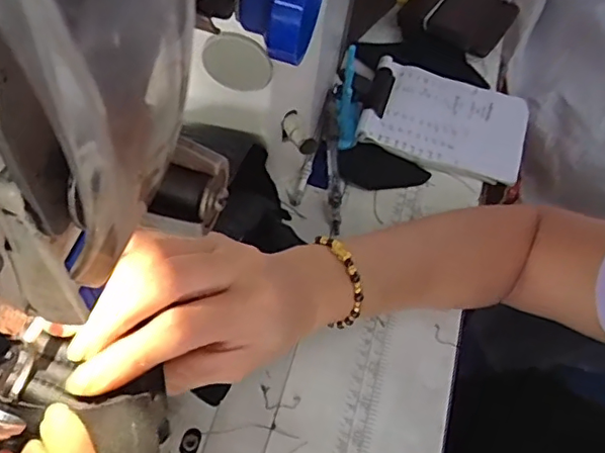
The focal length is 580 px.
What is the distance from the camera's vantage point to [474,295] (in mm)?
398

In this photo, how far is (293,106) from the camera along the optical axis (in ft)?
1.40

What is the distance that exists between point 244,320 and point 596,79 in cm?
52.4

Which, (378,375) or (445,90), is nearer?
(378,375)

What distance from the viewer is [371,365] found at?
0.42 meters

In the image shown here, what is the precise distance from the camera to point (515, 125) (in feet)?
1.72

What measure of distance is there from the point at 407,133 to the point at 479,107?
78 mm

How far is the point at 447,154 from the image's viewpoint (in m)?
0.51

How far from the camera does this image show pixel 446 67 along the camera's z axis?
0.59 meters

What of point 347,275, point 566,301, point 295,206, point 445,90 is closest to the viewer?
point 347,275

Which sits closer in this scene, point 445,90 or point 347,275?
point 347,275

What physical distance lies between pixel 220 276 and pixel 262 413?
0.20 m

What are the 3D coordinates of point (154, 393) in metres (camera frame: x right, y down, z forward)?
(-0.057, 0.065, 0.223)

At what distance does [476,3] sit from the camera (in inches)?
23.42

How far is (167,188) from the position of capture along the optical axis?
124 mm

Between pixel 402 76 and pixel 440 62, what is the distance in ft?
0.22

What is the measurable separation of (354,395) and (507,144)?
0.873ft

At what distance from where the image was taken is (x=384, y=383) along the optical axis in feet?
1.34

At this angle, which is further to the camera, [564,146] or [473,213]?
[564,146]

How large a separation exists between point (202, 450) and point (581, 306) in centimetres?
26.4

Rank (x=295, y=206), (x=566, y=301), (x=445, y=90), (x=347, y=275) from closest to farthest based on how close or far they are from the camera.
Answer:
(x=347, y=275) → (x=566, y=301) → (x=295, y=206) → (x=445, y=90)

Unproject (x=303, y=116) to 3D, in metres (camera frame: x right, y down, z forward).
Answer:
(0.000, -0.083, 0.437)

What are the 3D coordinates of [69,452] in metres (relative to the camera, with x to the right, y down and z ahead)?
(-0.077, 0.075, 0.191)
